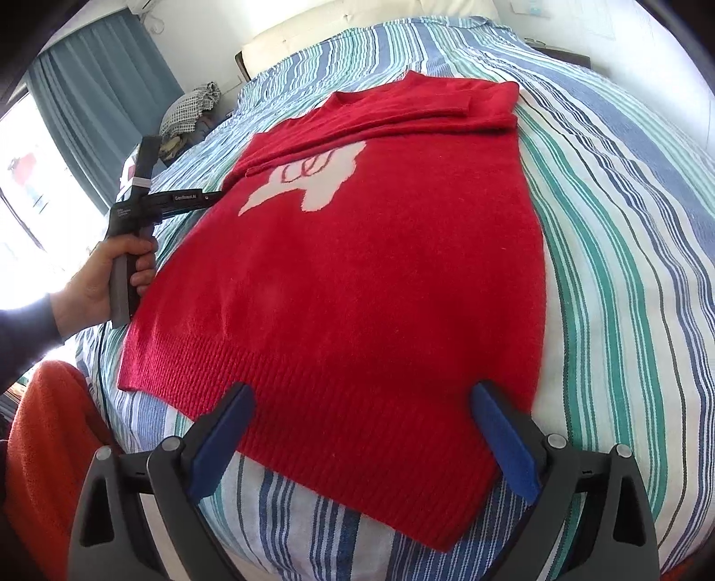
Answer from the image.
Which object, the spot at [571, 246] or the spot at [260, 253], has more distance to the camera?
spot at [260, 253]
Where in the image do you see a white motif, and how far from the camera (in metres)?
[312, 183], 0.201 m
Give the pixel coordinates of a red sweater.
[357, 277]
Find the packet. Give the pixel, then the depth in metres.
not in view
